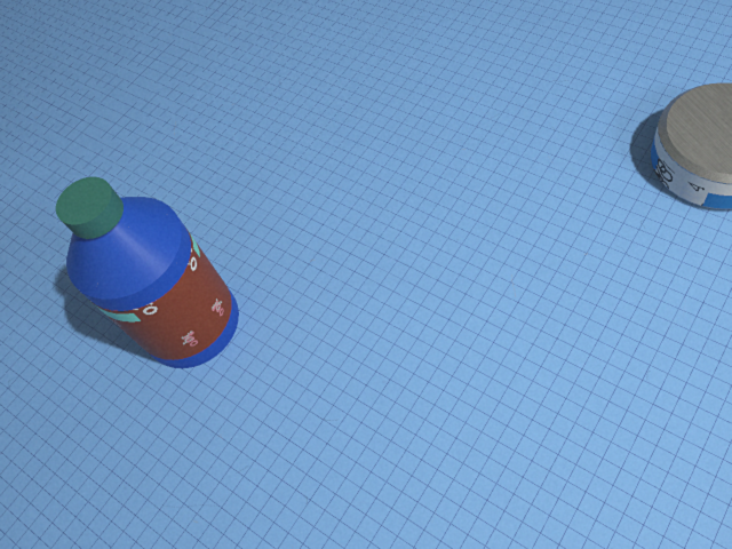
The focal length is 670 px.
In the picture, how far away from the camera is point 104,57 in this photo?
0.62m

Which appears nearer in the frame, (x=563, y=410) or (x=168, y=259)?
(x=168, y=259)

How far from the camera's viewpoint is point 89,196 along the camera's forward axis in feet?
1.12

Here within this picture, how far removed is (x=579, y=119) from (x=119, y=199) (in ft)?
1.08

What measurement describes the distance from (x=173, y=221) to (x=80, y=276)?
0.187 ft

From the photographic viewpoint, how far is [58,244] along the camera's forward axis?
51.9 cm

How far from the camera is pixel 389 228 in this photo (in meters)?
0.47

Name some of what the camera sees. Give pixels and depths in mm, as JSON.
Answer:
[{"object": "bottle", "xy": [146, 273], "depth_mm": 361}]

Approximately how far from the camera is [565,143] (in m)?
0.49

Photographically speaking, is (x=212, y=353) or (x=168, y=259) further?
(x=212, y=353)

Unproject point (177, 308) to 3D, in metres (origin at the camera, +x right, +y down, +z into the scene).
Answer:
(-0.109, 0.020, 0.390)

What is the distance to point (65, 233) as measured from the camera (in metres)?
0.52

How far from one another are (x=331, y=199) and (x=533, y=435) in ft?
0.72

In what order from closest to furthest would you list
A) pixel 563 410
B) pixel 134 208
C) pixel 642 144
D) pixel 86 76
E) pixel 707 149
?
pixel 134 208 < pixel 563 410 < pixel 707 149 < pixel 642 144 < pixel 86 76

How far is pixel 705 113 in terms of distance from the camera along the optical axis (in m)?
0.44

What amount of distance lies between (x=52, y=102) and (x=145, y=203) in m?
0.30

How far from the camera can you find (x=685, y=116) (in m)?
0.44

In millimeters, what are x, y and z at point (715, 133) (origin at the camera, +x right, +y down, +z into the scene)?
(222, -90, 428)
